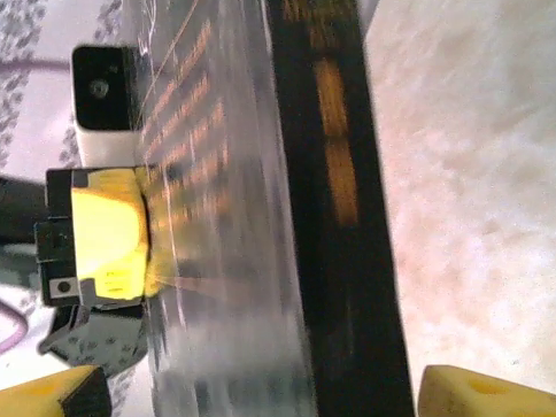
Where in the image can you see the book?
[273,224]

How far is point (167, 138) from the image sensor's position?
4.97 inches

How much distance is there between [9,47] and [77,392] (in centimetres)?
65.9

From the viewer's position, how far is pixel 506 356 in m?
0.34

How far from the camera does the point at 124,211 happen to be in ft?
0.51

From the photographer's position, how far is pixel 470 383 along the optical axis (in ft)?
0.27

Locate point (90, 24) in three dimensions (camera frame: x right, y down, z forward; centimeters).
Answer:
(-26.2, -25.6, 62.2)

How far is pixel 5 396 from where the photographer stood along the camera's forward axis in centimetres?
7.4

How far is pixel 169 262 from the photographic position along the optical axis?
0.13m

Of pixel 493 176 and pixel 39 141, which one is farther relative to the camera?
pixel 39 141

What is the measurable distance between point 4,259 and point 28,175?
1.381ft

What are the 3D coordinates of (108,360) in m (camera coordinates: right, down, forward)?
(-0.119, 0.106, 0.309)

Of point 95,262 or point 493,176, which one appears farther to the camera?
point 493,176

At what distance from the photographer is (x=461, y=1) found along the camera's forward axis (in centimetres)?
51.2

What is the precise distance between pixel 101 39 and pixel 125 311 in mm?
480

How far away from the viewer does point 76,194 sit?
160 mm

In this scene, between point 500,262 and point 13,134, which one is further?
point 13,134

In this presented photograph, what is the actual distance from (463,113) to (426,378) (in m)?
0.42
